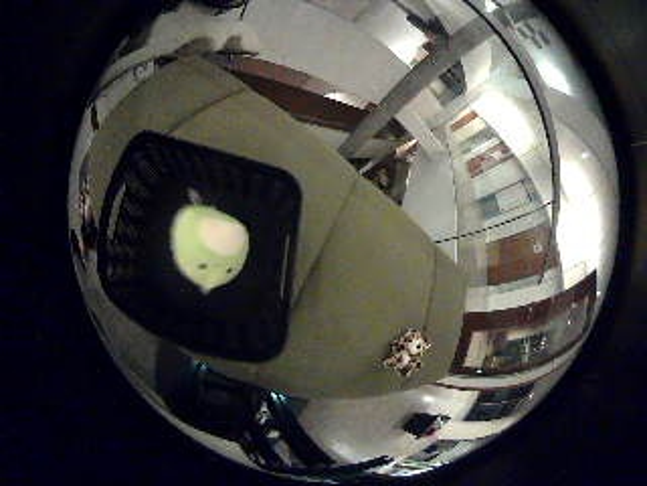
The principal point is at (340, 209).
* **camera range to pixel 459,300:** 0.71 m
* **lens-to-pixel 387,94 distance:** 3.65 m
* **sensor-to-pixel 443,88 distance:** 4.07 m
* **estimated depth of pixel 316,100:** 4.21 m
